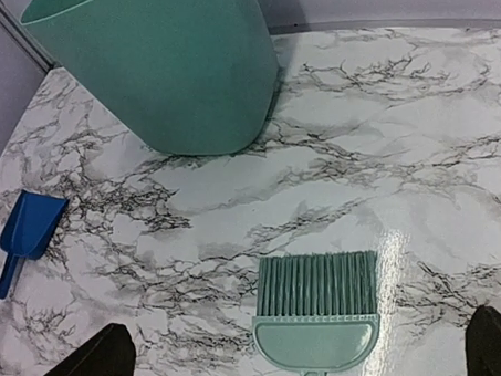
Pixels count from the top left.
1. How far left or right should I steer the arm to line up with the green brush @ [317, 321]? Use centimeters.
Right 3.1 cm.
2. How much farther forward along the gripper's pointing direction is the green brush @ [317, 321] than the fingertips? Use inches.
6.7 in.
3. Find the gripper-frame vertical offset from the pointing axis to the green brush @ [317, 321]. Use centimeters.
Down 19.7 cm.
